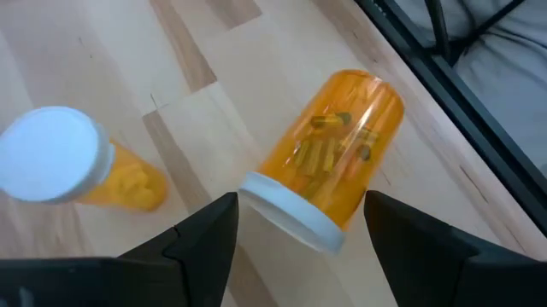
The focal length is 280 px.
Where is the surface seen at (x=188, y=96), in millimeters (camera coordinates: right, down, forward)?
(-46, -31, 144)

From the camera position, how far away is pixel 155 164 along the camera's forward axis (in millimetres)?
133

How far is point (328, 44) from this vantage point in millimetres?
158

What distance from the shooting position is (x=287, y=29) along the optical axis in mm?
160

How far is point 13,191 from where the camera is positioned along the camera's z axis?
68mm

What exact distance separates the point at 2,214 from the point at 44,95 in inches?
2.35

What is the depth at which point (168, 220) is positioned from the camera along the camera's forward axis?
4.98 inches

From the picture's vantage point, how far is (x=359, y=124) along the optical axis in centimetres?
10.5

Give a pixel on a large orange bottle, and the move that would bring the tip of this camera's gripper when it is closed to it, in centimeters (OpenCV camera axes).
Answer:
(329, 161), offset (0.9, -1.7, -1.0)

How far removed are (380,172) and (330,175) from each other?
0.172 feet

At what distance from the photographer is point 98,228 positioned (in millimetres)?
124

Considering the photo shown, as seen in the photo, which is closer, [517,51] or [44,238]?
[44,238]

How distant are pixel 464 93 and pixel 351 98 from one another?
88mm

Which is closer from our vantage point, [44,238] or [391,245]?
[391,245]

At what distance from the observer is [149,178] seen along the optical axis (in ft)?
0.379

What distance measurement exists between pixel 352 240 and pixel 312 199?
4.8 centimetres

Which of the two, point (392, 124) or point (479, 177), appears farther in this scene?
point (479, 177)

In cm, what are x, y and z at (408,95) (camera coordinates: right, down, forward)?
(7.3, -3.3, 15.2)
